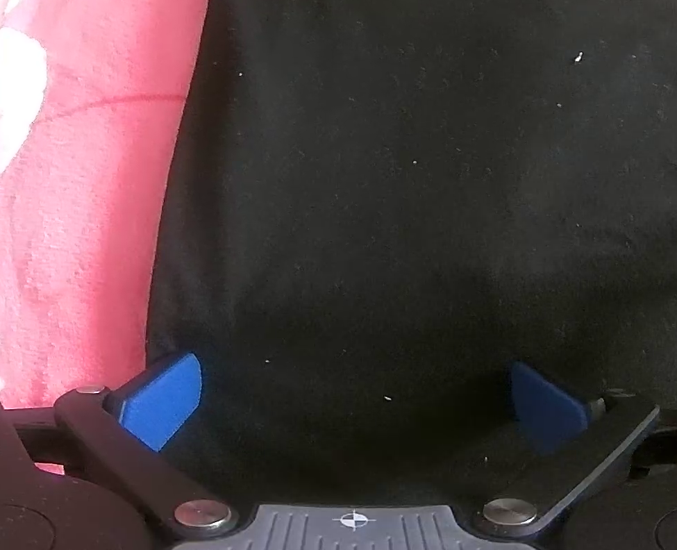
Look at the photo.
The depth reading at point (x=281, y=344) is 14.6 cm.
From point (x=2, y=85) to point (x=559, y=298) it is 25.2 cm.
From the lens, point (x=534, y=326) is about 14.3 cm away.
